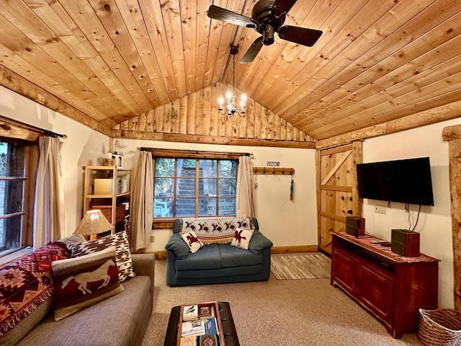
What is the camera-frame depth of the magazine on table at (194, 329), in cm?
148.0
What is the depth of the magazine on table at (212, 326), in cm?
150.2
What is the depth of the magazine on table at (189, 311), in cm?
165.9
